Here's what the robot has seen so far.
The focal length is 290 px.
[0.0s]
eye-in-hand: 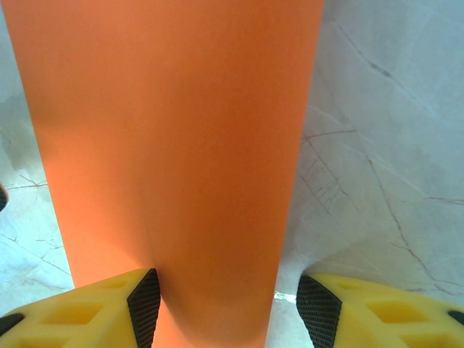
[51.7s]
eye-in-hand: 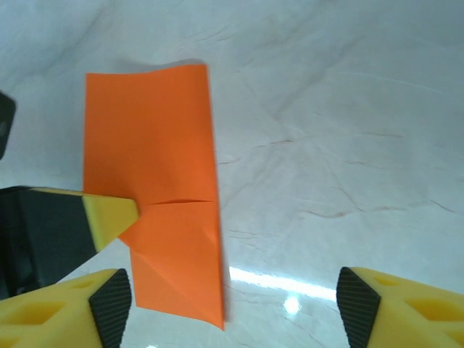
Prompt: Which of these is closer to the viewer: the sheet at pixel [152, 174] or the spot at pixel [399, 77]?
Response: the spot at pixel [399, 77]

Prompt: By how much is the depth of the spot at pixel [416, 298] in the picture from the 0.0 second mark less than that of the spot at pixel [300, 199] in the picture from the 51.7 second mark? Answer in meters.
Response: 0.111 m

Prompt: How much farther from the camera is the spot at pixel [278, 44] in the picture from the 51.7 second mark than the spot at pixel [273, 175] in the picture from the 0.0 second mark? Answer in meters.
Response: 0.100 m

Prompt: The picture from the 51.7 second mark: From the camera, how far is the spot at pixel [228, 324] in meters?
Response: 0.211 m

